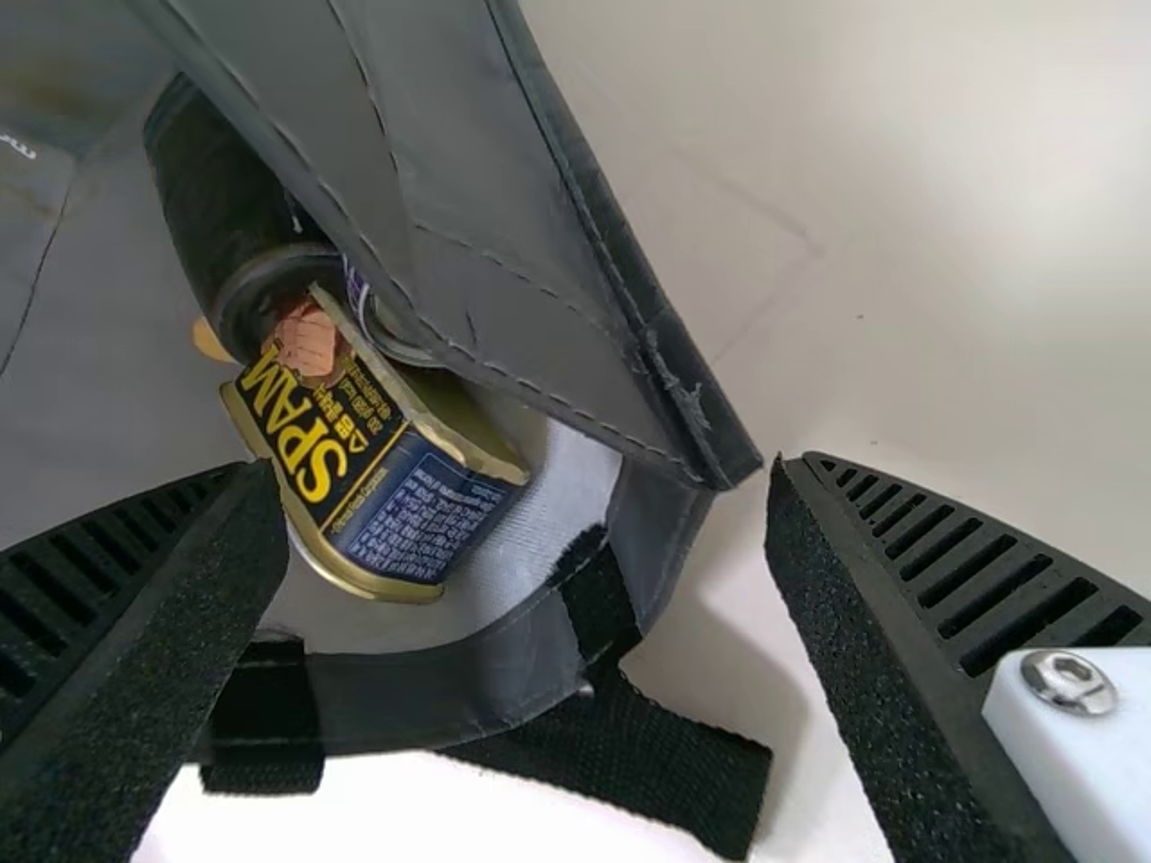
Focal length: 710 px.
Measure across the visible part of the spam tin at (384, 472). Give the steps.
True size ≈ 9.0 cm
Endpoints: (256, 360), (467, 545)
Size in the image = √((467 - 256)² + (545 - 360)²) = 281 px
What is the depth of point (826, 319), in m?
0.181
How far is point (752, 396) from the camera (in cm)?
18.7
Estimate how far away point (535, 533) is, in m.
0.210
